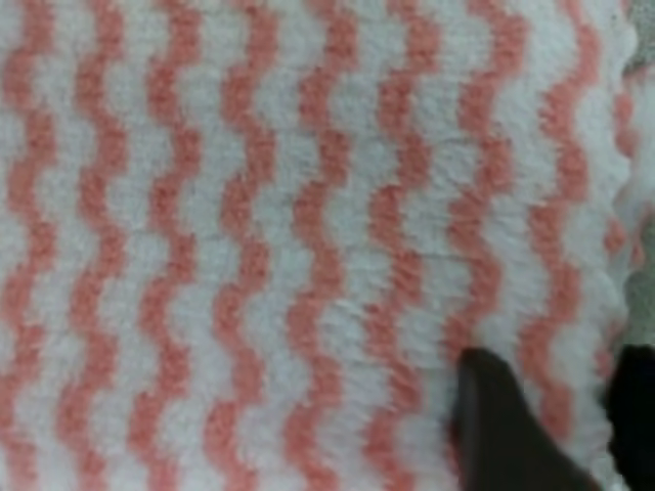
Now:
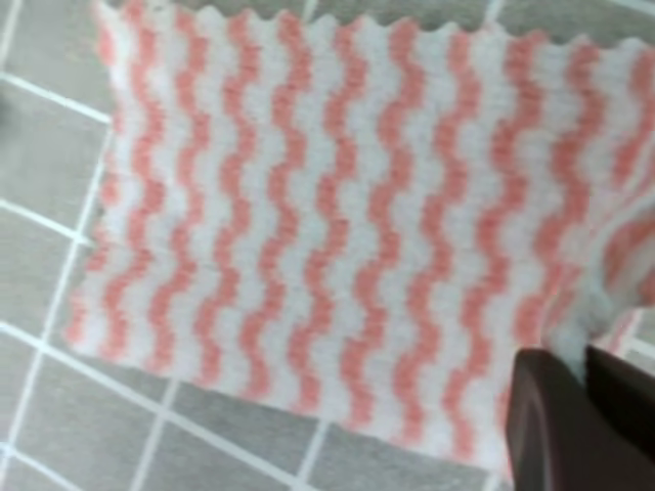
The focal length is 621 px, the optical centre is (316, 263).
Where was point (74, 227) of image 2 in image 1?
out of view
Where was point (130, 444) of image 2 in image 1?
out of view
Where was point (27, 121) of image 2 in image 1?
out of view
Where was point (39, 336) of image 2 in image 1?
out of view
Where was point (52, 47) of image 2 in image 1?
out of view
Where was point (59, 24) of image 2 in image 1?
out of view
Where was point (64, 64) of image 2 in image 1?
out of view
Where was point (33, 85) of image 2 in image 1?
out of view
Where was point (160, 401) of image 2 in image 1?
out of view
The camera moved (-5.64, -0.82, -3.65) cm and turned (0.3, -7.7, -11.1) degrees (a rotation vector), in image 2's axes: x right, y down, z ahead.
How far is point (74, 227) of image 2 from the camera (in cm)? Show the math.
Same point in image 1: out of view, so can't triangulate
Depth ≈ 21.0 cm
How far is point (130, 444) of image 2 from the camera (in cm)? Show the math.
Same point in image 1: out of view, so can't triangulate
Depth ≈ 21.1 cm
